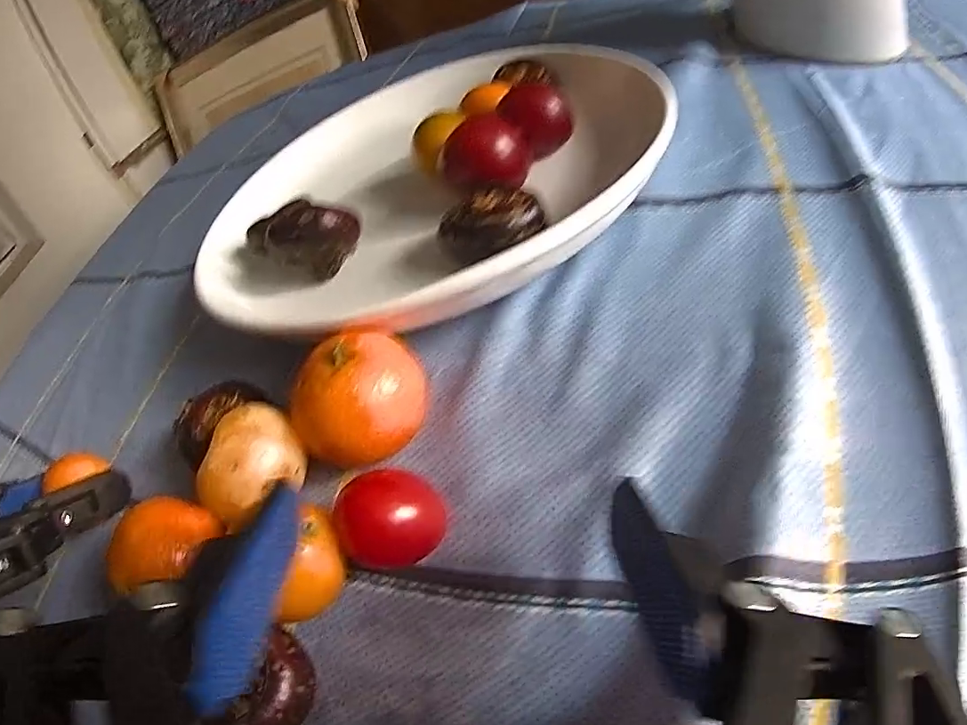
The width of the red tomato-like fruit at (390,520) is 31 millimeters.
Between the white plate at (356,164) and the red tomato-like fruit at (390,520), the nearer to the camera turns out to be the red tomato-like fruit.
